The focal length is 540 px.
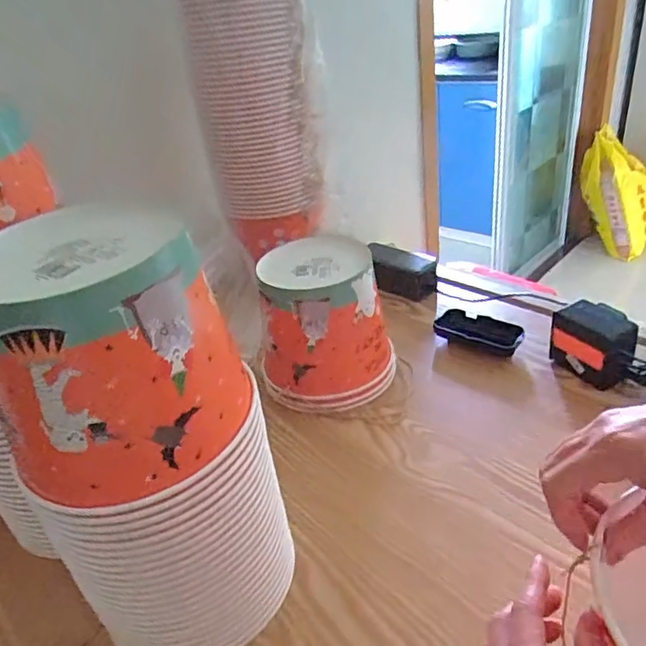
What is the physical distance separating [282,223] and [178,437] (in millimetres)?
558

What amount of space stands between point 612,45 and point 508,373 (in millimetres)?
2207

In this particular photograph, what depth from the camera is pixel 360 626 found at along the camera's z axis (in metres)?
0.422

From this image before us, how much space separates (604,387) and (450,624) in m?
0.327

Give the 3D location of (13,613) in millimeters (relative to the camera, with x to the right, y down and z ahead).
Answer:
(-260, 244, 455)

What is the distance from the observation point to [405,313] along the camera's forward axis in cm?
77.6

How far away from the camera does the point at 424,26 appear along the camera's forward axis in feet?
5.746

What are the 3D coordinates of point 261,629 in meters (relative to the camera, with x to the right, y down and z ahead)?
(-0.048, 0.240, 0.425)

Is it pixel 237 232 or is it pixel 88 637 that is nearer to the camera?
pixel 88 637

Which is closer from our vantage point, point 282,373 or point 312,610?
point 312,610

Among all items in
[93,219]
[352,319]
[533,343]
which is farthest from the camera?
[533,343]

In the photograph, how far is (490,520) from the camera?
0.480 m

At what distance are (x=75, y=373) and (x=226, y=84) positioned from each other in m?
0.566

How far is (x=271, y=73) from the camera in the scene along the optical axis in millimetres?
712

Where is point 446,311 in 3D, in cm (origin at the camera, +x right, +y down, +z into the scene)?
(16.8, -1.6, 73.8)

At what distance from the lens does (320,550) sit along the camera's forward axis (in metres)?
0.481

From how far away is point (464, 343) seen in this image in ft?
2.281

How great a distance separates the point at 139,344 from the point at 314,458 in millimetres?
329

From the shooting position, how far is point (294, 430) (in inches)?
24.00

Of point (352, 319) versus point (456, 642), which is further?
point (352, 319)

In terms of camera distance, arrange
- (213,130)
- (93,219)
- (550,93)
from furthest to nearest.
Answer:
(550,93), (213,130), (93,219)

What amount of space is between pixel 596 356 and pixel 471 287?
250 mm

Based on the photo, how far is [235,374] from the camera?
356mm
